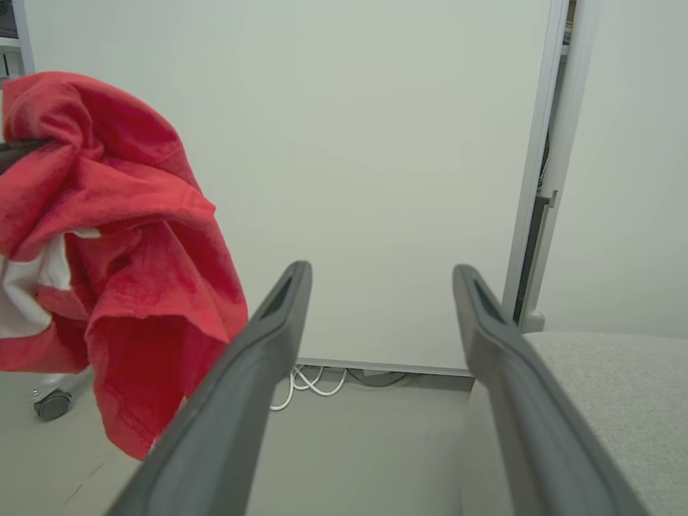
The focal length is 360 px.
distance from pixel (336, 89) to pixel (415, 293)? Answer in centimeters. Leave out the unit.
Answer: 43.5
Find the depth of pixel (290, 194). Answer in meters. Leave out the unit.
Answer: 0.733
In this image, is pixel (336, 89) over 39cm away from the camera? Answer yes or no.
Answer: yes
